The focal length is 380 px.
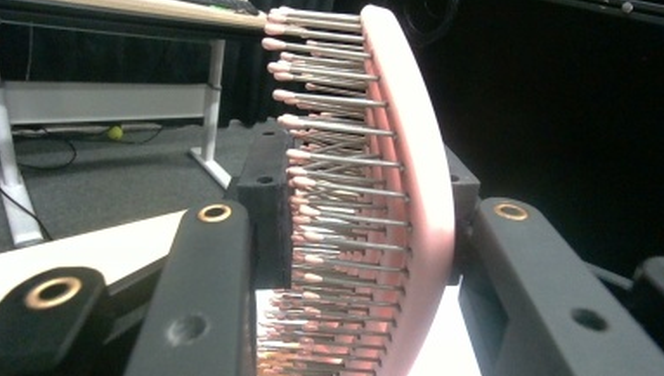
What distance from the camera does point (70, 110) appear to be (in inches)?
52.33

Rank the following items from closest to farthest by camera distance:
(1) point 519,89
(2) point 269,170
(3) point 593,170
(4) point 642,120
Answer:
(2) point 269,170, (4) point 642,120, (3) point 593,170, (1) point 519,89

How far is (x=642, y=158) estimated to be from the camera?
35.36 inches

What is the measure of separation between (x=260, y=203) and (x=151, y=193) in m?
1.592

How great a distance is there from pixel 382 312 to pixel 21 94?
156.6 centimetres

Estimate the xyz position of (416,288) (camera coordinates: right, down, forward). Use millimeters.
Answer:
(18, 21, 81)

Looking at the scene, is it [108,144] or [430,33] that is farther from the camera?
[108,144]

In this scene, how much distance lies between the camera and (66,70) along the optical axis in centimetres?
131.9

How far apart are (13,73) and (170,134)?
0.807 m

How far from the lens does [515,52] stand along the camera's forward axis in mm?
1057

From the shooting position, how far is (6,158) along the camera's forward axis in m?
1.211

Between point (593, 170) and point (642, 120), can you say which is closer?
point (642, 120)

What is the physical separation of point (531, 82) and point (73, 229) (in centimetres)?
148.3

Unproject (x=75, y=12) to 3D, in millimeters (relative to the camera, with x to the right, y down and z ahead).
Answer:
(-541, -369, 766)

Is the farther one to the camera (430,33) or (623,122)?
(430,33)

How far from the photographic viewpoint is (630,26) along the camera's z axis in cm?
87.2

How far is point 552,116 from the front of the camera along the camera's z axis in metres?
1.016

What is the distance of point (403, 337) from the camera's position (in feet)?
0.284

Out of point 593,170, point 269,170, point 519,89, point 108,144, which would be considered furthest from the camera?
point 108,144

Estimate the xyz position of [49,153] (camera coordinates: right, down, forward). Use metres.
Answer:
(-1.198, -0.147, 1.550)

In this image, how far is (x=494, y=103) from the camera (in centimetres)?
111.7

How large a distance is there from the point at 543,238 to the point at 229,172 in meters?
1.801

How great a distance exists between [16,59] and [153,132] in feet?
2.509
